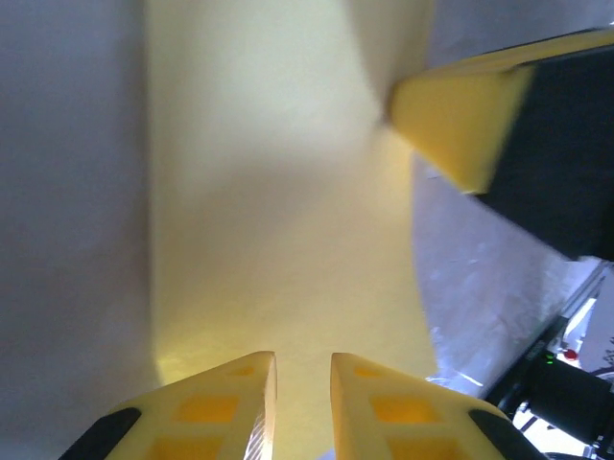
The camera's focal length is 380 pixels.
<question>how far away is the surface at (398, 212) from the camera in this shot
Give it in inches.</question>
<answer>5.6 in or so.</answer>
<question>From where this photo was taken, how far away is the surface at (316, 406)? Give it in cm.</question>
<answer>14.5 cm or so.</answer>
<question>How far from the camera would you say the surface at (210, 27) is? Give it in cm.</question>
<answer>The depth is 7.7 cm.</answer>
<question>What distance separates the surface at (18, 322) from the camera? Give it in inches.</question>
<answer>Roughly 2.7 in.</answer>
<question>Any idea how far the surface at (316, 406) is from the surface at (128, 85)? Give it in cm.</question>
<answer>It comes to 12.7 cm.</answer>
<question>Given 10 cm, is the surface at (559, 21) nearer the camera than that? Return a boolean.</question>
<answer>false</answer>
